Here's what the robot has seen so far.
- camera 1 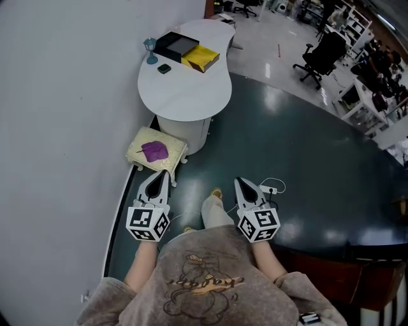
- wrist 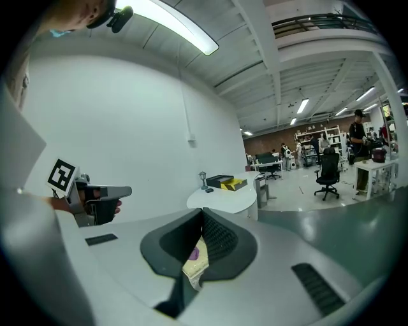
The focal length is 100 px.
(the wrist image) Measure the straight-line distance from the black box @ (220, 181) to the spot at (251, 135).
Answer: 506 centimetres
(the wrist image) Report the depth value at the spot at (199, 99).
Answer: 136 centimetres
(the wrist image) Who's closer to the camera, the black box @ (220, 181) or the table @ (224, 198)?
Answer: the table
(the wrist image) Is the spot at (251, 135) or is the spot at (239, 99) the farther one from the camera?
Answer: the spot at (251, 135)
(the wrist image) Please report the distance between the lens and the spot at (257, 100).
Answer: 253 centimetres
